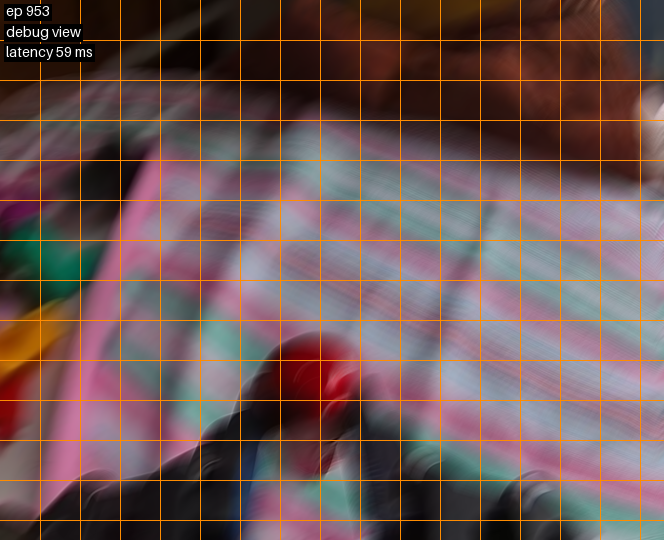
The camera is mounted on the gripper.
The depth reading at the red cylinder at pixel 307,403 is 9.7 cm.
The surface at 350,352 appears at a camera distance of 20.3 cm.
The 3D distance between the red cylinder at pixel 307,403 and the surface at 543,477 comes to 16.2 cm.
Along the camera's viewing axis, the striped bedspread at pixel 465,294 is 22.6 cm out.
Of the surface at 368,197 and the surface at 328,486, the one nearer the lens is the surface at 328,486.
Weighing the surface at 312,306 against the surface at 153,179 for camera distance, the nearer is the surface at 312,306.
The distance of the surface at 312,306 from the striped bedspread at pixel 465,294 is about 9.8 cm.
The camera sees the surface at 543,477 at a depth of 15.9 cm.
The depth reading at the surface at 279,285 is 22.8 cm.
